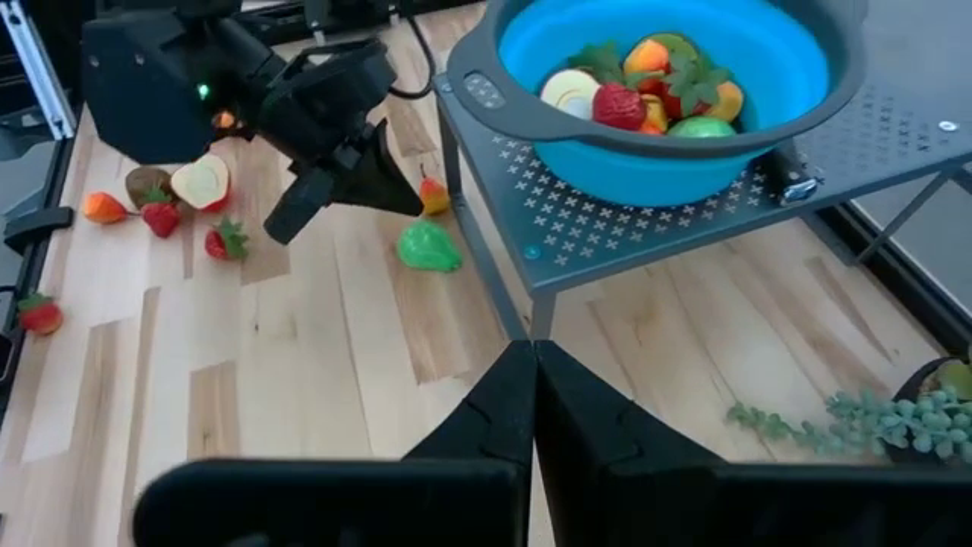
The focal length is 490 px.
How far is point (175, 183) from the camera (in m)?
0.489
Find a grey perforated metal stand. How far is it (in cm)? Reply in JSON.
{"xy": [638, 213], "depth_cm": 30.3}
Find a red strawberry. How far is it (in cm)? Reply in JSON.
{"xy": [617, 104], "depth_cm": 28.3}
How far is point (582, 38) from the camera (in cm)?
35.6
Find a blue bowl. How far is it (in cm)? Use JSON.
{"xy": [669, 91], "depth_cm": 29.6}
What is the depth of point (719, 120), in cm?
30.2
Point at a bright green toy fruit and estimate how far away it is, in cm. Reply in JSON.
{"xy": [429, 248], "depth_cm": 44.6}
